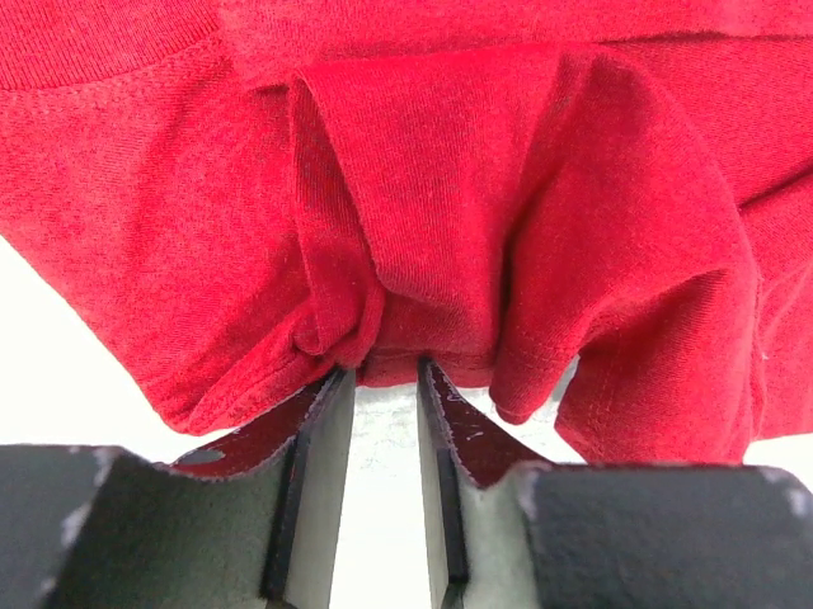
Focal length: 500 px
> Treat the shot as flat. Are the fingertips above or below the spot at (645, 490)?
Above.
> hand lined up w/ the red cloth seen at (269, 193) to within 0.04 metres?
No.
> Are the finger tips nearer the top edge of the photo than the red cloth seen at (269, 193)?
No.
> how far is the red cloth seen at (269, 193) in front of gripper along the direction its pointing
0.022 metres.
